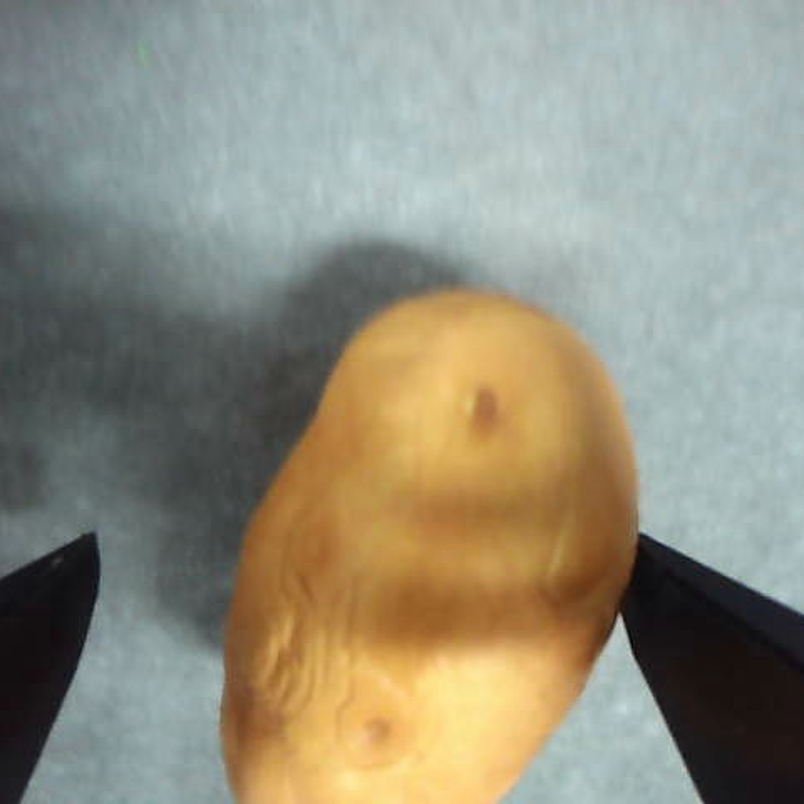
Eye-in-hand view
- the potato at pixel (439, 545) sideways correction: 1.1 cm right
